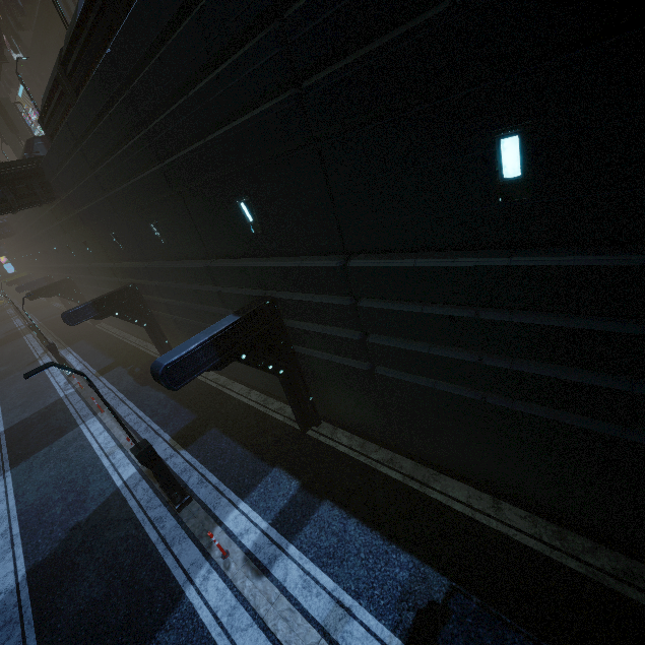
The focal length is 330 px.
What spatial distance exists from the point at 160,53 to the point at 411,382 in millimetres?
9226

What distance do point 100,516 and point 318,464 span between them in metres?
7.33

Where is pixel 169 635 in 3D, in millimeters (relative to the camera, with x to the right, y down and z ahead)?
(-3313, 6762, 7025)

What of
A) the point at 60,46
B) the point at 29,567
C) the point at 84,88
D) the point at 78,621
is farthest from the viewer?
the point at 60,46

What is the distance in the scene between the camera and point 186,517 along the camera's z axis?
374 inches

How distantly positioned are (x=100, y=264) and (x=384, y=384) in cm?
2155

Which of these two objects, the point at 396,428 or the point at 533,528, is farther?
the point at 396,428

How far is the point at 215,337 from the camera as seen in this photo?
809cm

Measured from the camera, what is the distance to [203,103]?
7145mm

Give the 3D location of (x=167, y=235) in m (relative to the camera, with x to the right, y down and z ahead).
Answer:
(-5.89, -3.32, 12.35)

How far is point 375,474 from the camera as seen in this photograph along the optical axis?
9007 millimetres

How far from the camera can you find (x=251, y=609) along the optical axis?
7030 millimetres

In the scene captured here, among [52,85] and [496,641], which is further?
[52,85]

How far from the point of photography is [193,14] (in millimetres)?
6122

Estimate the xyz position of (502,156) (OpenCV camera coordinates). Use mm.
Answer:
(2348, -2162, 4240)

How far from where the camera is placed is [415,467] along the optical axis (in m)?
8.86

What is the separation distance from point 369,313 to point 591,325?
12.4 feet

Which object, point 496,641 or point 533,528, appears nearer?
point 496,641

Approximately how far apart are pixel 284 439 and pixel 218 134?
916 cm

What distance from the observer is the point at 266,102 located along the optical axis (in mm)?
6313

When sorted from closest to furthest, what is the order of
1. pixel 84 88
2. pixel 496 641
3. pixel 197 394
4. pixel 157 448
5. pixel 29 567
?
pixel 496 641 < pixel 29 567 < pixel 84 88 < pixel 157 448 < pixel 197 394

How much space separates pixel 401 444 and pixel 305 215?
6750 mm

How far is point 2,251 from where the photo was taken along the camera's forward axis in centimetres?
5575
